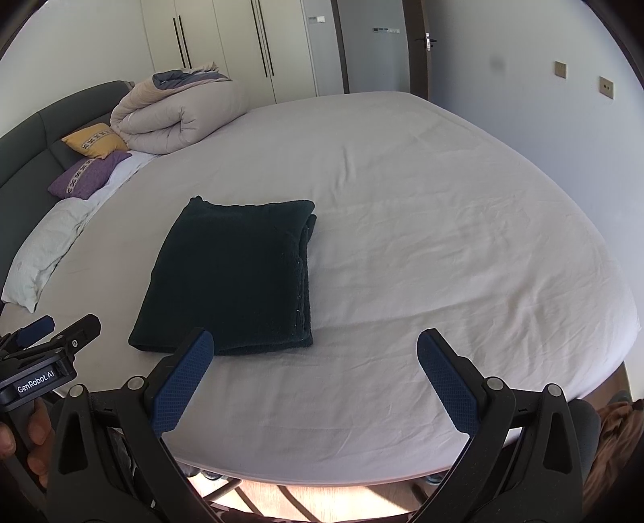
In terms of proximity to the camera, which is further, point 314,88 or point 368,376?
point 314,88

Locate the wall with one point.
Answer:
[564, 101]

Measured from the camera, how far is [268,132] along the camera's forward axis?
856 mm

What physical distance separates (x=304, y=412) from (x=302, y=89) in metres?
2.506

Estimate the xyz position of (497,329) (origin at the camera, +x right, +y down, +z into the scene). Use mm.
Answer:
(203, 75, 222)

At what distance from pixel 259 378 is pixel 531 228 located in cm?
47.1

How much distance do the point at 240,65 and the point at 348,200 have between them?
2.355 m

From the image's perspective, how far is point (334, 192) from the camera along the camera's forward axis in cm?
47.2

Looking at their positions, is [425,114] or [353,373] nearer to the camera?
[353,373]

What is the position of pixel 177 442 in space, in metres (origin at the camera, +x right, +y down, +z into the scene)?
(-0.153, 0.197, 0.189)

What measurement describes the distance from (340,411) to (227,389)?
124 mm

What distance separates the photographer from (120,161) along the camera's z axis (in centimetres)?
94.0

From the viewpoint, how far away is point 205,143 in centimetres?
95.4

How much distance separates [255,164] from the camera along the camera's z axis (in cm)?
64.1

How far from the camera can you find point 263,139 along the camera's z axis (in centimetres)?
80.2

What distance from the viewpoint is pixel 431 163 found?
49.8cm

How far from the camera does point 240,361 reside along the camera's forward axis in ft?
0.850

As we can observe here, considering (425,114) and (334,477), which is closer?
(334,477)
